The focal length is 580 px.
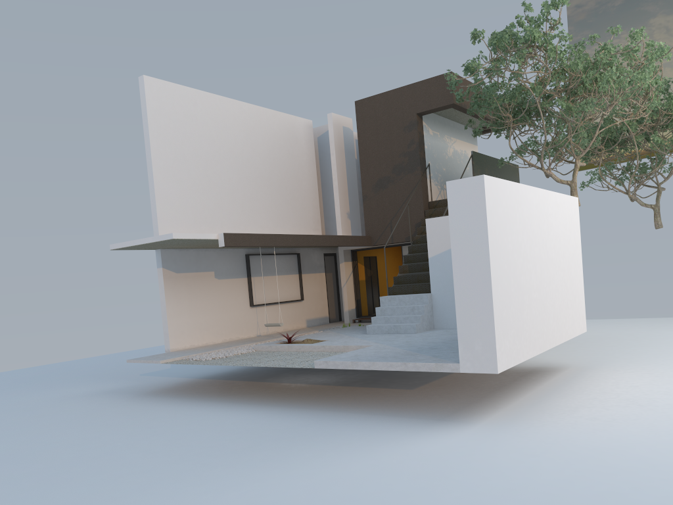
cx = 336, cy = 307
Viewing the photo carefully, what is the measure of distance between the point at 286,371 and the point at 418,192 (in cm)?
541

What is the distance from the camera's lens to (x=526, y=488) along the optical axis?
4958mm

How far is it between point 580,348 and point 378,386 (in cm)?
517

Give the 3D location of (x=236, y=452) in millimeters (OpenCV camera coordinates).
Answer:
(-1170, 1700, 6820)

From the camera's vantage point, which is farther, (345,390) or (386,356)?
(345,390)

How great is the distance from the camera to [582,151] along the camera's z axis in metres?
12.0

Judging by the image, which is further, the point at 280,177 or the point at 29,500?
the point at 280,177

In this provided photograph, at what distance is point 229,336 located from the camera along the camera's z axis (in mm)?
13657

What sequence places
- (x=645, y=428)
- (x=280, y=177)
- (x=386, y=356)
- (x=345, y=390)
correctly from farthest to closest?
1. (x=280, y=177)
2. (x=345, y=390)
3. (x=386, y=356)
4. (x=645, y=428)

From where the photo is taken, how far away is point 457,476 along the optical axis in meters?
5.40

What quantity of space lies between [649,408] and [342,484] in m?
4.23

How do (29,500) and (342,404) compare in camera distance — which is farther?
(342,404)

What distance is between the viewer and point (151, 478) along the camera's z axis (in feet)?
20.0

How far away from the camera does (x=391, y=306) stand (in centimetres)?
1205

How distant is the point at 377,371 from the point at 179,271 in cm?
478

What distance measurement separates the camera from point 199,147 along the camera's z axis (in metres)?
13.2

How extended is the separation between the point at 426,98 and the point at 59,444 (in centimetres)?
1081

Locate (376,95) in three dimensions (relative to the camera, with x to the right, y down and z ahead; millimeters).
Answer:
(1004, -5342, 14649)

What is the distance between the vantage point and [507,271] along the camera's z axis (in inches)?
287

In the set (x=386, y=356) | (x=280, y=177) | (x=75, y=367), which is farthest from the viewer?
(x=75, y=367)

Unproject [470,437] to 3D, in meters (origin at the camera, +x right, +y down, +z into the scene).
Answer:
(1.53, 1.48, 6.61)

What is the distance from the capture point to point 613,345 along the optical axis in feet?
41.4

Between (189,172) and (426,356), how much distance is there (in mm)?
7609
